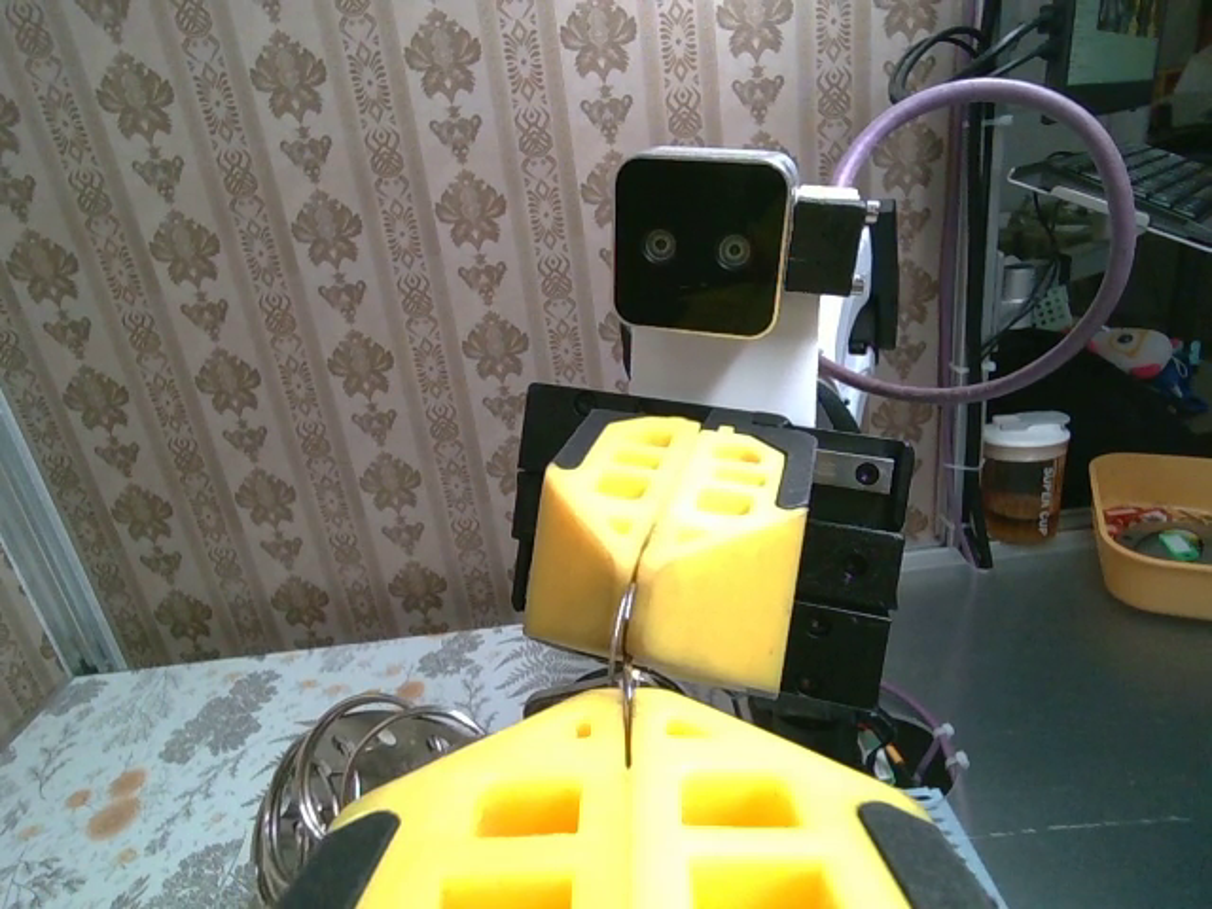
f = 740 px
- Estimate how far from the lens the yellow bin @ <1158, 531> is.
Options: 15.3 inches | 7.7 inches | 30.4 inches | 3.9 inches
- 30.4 inches
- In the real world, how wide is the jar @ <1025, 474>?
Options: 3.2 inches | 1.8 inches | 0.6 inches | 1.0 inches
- 3.2 inches
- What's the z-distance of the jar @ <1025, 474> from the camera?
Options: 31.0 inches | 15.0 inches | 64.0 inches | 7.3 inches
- 31.0 inches
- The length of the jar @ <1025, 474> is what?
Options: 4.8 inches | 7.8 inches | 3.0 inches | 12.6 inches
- 4.8 inches
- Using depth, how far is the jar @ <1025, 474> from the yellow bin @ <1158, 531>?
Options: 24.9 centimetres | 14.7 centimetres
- 14.7 centimetres
